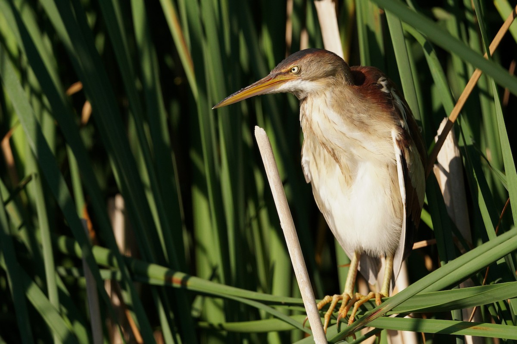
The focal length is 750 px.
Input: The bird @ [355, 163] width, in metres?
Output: 0.080 metres
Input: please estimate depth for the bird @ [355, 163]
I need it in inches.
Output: 19.8 inches
